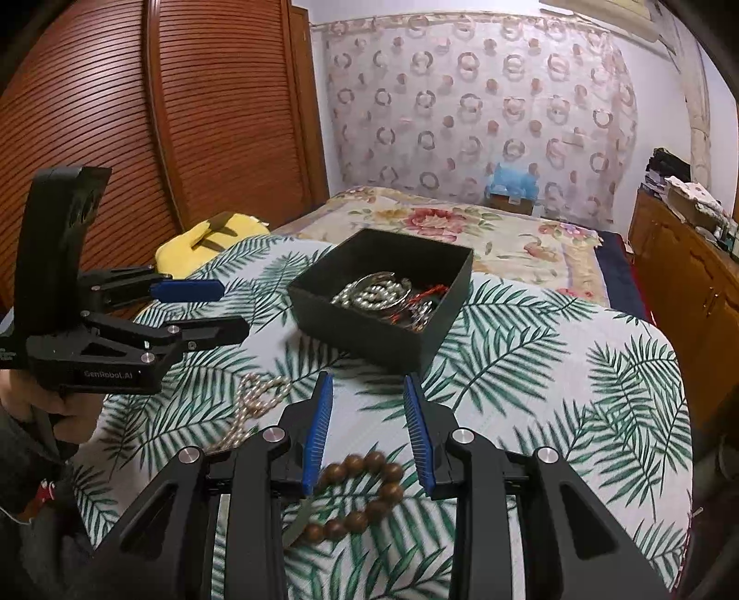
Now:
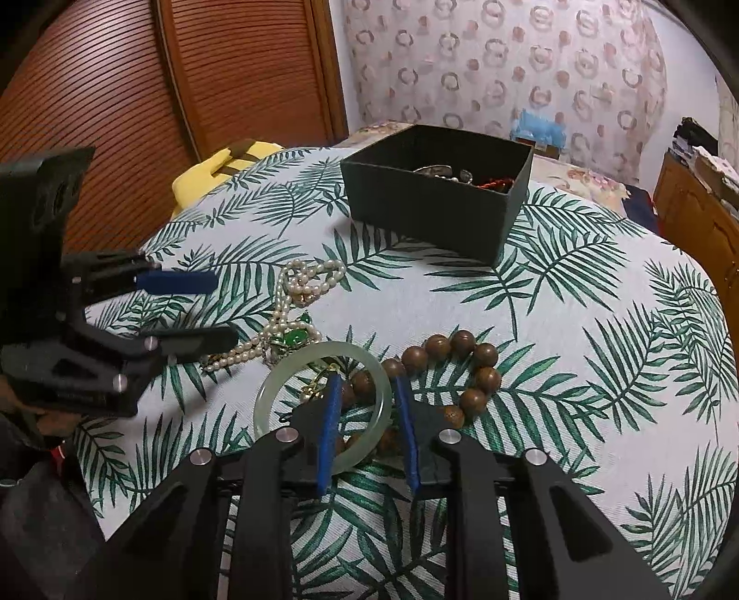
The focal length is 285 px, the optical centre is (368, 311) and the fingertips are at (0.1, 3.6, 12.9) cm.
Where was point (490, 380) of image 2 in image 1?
[392, 493]
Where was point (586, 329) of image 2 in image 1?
[502, 438]
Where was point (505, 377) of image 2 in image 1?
[410, 488]
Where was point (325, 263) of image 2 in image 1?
[275, 379]
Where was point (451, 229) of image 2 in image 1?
[378, 353]
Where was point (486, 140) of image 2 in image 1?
[427, 245]
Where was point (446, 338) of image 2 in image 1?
[362, 457]
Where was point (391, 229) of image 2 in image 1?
[333, 345]
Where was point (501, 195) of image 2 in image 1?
[416, 329]
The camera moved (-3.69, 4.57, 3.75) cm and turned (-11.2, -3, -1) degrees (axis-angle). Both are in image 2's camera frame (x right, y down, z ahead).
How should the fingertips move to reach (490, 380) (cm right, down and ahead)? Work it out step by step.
In image 1: (392, 493)
Lens distortion: too large to triangulate
Estimated depth ≈ 12.3 cm
Right of the camera ≈ 5.8 cm
Down from the camera ≈ 3.3 cm
Offset = (right, down, depth) - fingertips = (5.8, 3.3, 12.3) - (0.1, 3.6, 12.9) = (5.7, -0.3, -0.6) cm
Would closing now pinch that exact spot? no
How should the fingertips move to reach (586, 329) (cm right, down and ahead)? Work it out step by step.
In image 1: (502, 438)
Lens distortion: too large to triangulate
Estimated depth ≈ 14.1 cm
Right of the camera ≈ 13.9 cm
Down from the camera ≈ 1.1 cm
Offset = (right, down, depth) - fingertips = (13.9, 1.1, 14.1) - (0.1, 3.6, 12.9) = (13.8, -2.5, 1.2) cm
Would closing now pinch that exact spot? no
